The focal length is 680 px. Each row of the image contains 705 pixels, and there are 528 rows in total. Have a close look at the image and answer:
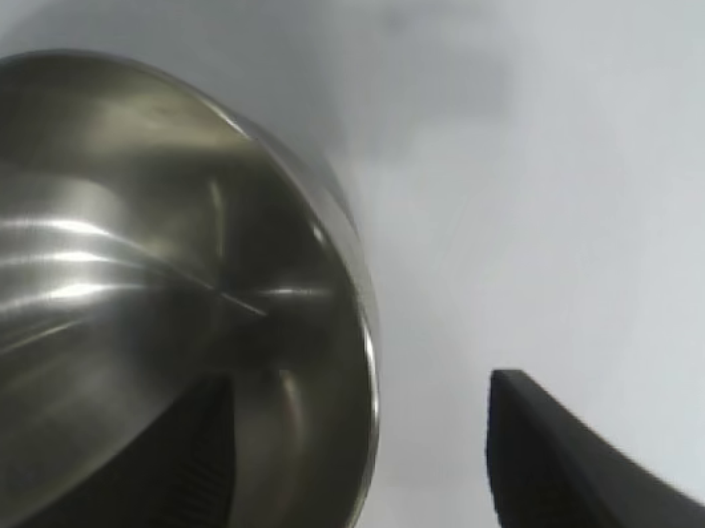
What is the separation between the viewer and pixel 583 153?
0.26m

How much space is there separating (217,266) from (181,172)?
0.142 ft

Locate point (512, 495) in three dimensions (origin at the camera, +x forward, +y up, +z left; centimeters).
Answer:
(10.8, -3.6, -2.5)

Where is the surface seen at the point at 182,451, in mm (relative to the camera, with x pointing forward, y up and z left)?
(91, -25, 22)

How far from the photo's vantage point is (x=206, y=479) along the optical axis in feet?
0.33

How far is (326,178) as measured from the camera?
0.931 ft

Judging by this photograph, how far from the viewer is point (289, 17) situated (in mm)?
276

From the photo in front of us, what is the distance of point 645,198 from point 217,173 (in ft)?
0.56

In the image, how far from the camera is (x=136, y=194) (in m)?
0.29

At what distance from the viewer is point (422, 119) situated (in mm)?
270

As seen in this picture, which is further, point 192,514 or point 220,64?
point 220,64

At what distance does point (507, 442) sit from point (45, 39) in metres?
0.28

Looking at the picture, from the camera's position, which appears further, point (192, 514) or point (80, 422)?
point (80, 422)

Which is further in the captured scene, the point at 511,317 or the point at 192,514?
the point at 511,317

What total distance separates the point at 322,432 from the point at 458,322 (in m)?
0.07

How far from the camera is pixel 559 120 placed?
25.8 cm

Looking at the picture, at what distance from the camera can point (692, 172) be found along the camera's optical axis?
250 mm

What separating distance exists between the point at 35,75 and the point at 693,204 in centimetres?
23.3

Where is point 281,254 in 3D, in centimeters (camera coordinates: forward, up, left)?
(29.0, 0.4, 3.0)

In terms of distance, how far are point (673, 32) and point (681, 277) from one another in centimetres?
8.9

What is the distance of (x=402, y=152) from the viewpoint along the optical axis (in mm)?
274
